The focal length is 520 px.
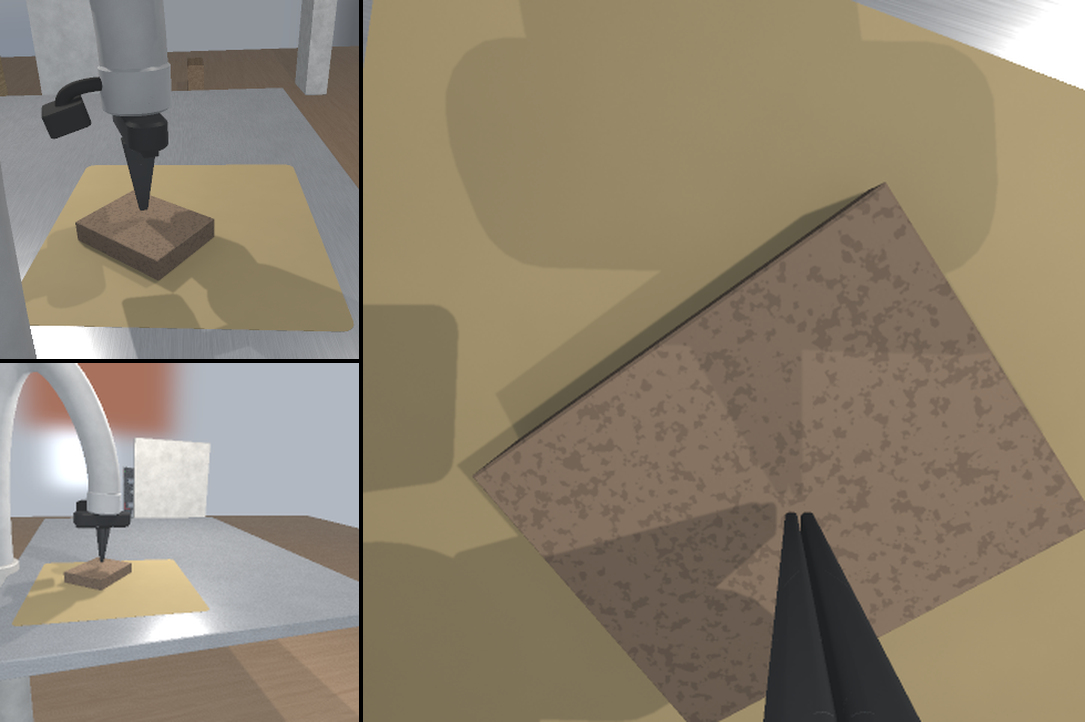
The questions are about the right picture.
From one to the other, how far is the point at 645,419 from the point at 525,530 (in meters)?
0.046

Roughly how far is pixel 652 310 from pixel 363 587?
0.139m

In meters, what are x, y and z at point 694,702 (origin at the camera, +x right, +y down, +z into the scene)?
(-0.008, 0.097, 0.147)

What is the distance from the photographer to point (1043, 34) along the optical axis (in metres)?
0.121

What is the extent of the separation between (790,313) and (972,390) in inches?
1.81

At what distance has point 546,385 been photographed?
0.157 m

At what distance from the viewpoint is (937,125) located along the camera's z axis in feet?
0.421

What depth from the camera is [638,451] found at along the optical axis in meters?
0.130

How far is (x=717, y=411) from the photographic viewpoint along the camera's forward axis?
0.126m

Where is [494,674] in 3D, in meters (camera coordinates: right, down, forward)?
(-0.079, 0.109, 0.185)

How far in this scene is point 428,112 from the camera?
0.463 feet

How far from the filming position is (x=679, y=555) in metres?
0.136

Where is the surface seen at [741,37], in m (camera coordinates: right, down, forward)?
(0.004, -0.080, 0.129)

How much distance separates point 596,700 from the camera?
0.183 meters

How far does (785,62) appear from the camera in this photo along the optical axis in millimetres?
129

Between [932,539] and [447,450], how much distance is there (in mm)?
143
